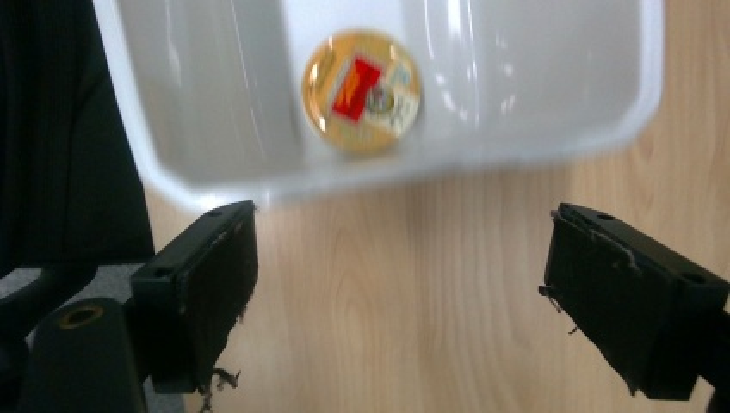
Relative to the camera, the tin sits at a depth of 23cm.
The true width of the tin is 7cm.
